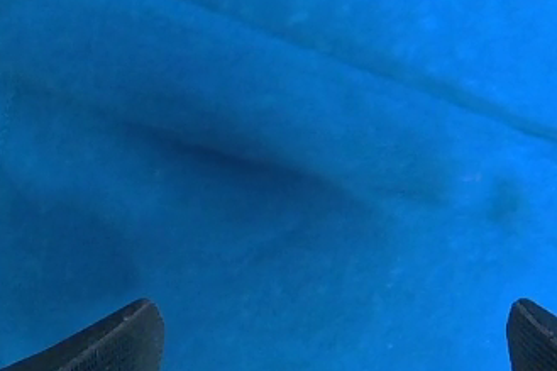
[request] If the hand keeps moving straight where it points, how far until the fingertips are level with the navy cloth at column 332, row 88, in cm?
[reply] The axial distance from the jaws to the navy cloth at column 332, row 88 is 5.2 cm.
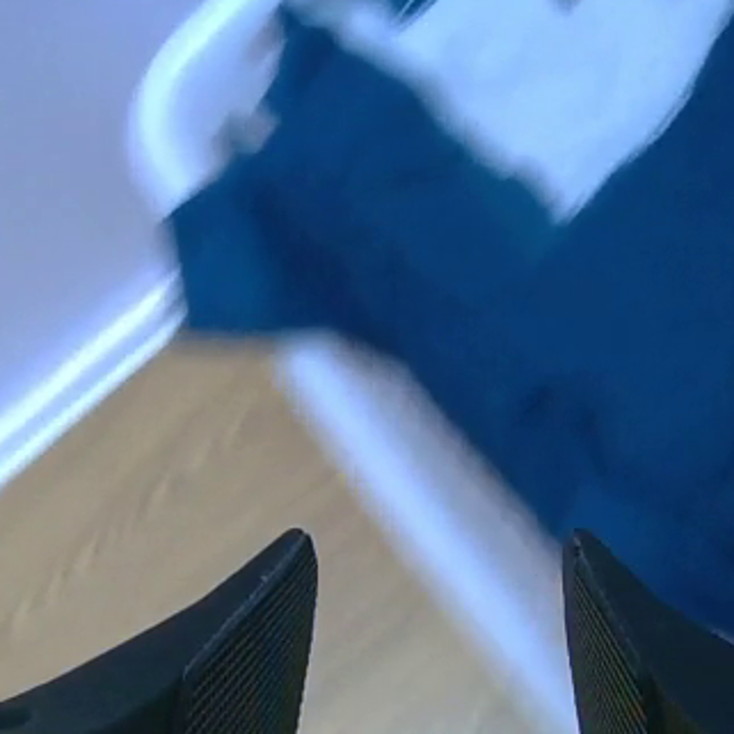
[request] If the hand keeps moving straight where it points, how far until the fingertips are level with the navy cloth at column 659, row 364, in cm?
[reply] The axial distance from the jaws to the navy cloth at column 659, row 364 is 11.6 cm.
